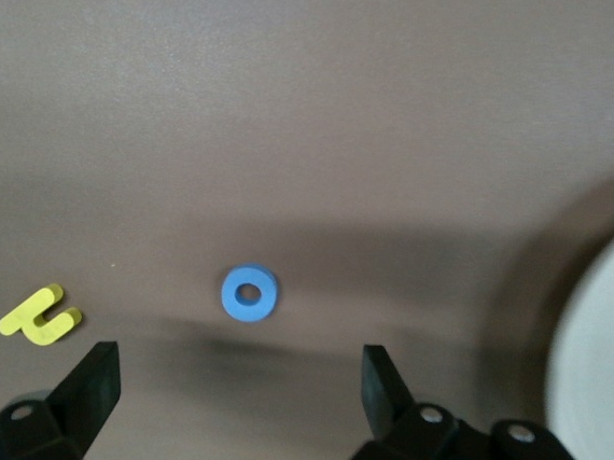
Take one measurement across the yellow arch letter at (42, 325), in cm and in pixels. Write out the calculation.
Physical size ≈ 2.4 cm
Endpoints: (23, 300), (55, 341)
Apparent size = √((55 − 23)² + (341 − 300)²) = 52 px
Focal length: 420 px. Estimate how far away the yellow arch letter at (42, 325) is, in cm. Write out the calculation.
Distance = focal length × physical size / apparent size = 420 × 2.4 / 52 = 19.4 cm
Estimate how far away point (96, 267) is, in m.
0.197
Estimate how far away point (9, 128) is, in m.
0.191
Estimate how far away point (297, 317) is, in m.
0.194
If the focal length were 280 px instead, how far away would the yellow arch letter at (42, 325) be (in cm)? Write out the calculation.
Distance = focal length × physical size / apparent size = 280 × 2.4 / 52 = 12.9 cm
